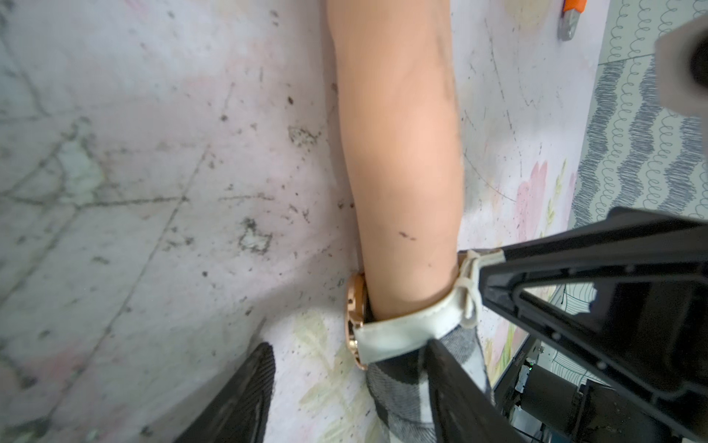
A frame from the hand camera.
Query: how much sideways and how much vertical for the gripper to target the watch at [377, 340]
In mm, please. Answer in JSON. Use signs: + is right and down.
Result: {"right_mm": 11, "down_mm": -3}
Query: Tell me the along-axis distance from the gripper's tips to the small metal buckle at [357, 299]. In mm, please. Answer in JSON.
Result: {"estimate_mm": 17}
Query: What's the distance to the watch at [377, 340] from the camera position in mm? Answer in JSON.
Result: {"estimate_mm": 98}
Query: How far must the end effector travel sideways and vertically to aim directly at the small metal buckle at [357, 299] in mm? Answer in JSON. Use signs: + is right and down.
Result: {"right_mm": 3, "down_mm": -11}
